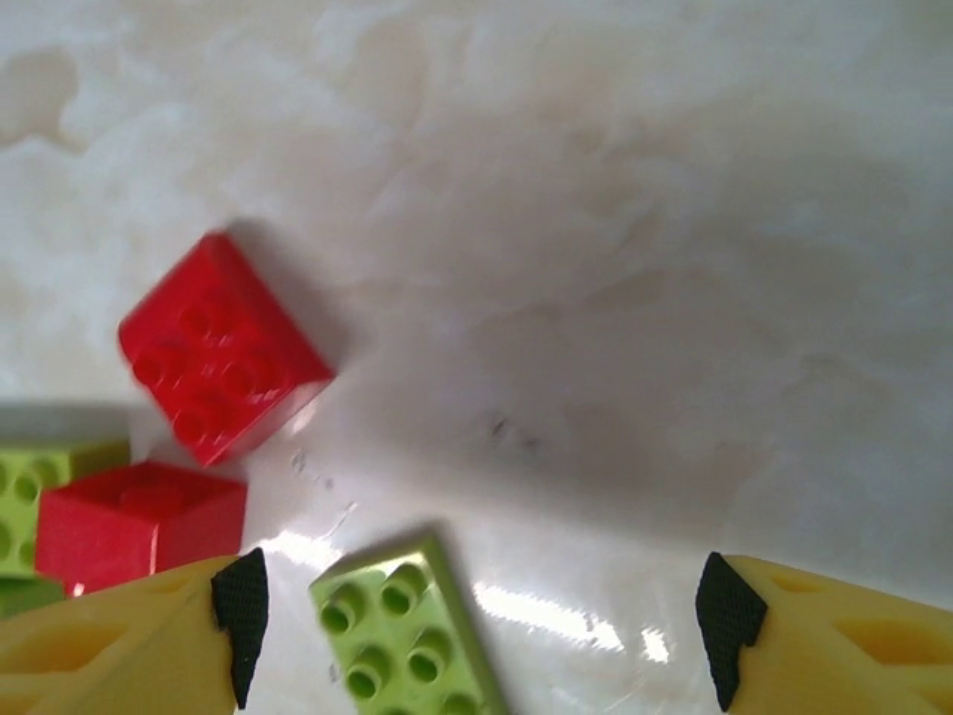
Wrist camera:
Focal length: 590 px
To line up with the light green lego at (396, 635), the gripper must shift left.
For the fingertips to be even with the light green lego at (396, 635), the arm must advance 2.5cm.
